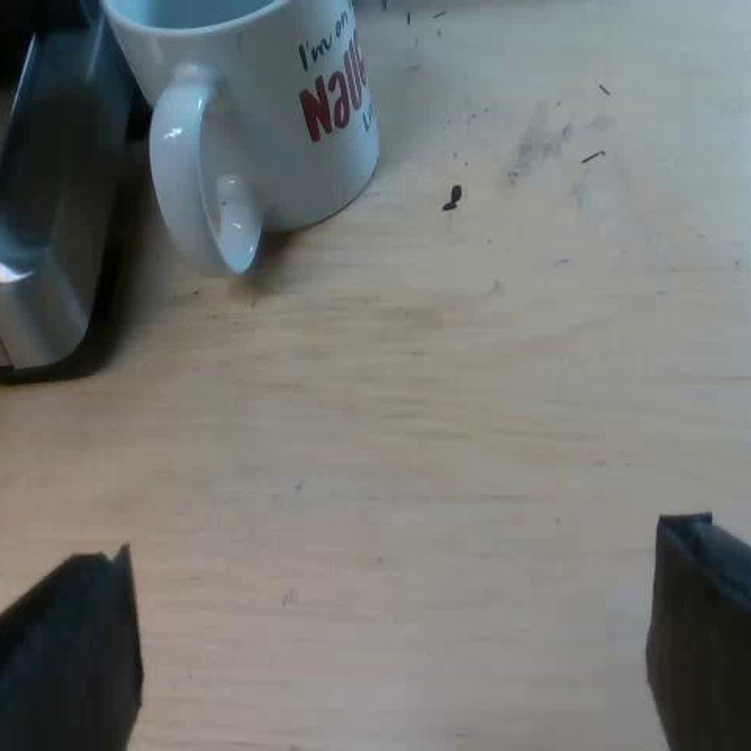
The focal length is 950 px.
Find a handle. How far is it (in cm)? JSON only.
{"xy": [221, 246], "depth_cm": 32.8}
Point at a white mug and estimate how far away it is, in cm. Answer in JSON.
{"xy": [255, 85], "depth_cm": 30.9}
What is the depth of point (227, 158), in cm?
32.9
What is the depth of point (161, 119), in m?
0.295
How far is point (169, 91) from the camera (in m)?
0.299
